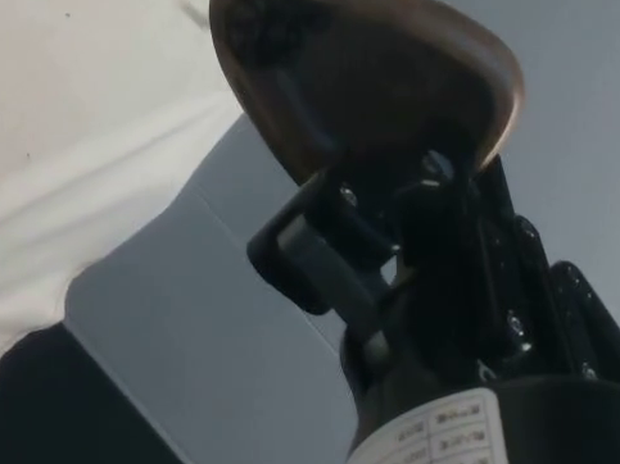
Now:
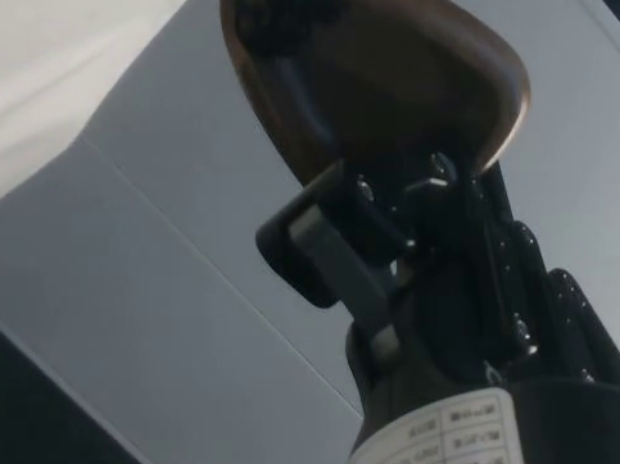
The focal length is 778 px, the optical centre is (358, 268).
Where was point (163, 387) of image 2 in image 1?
[267, 457]
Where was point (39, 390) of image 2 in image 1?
[150, 450]
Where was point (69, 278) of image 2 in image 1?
[186, 342]
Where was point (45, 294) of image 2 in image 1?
[163, 356]
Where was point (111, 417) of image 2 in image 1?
out of view
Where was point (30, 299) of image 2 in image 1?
[149, 360]
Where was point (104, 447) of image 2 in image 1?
out of view
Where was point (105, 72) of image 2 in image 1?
[205, 137]
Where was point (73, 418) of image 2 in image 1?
out of view
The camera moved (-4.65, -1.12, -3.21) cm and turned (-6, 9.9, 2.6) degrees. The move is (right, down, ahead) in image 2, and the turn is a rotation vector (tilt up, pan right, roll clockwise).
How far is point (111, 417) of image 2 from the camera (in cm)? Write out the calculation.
Match in image 1: out of view, so can't triangulate
Estimated depth ≈ 161.0 cm
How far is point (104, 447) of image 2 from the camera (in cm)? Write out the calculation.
Match in image 1: out of view, so can't triangulate
Estimated depth ≈ 161.5 cm
